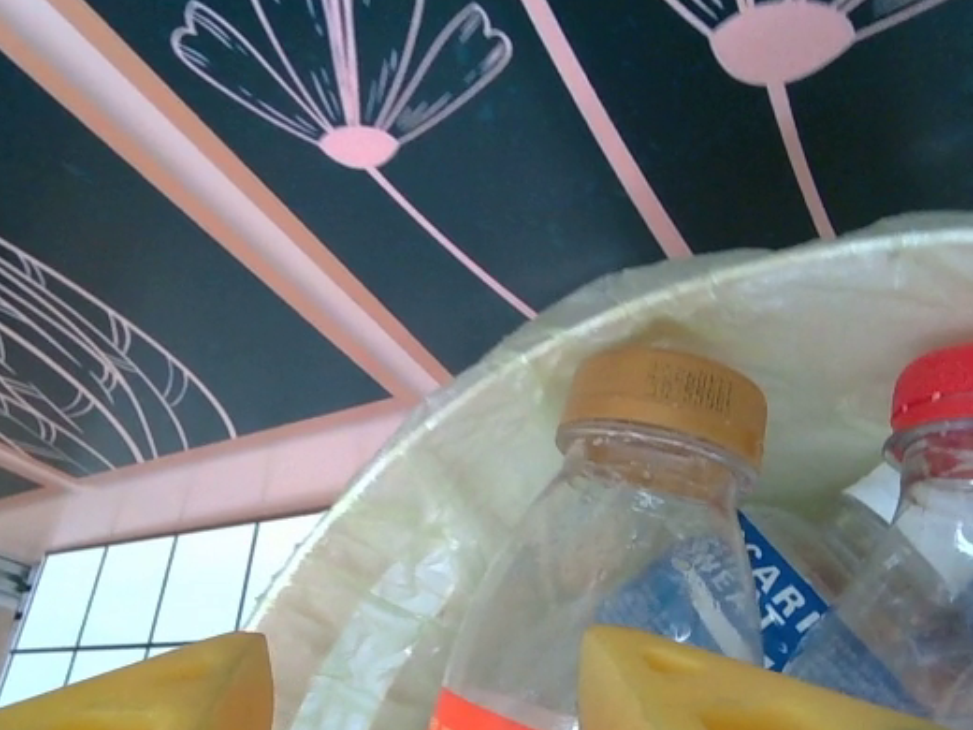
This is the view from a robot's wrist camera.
(1) Determine the axial distance between the fingertips and the red-capped bottle seen at [951, 500].
[1] 18.4 cm [2] 2.0 cm [3] 4.2 cm [4] 8.8 cm
Solution: 3
(2) How much do the fingers need to go left or right to get in line with the red-capped bottle seen at [951, 500]?
[1] 9.6 cm right [2] 9.6 cm left
Solution: 1
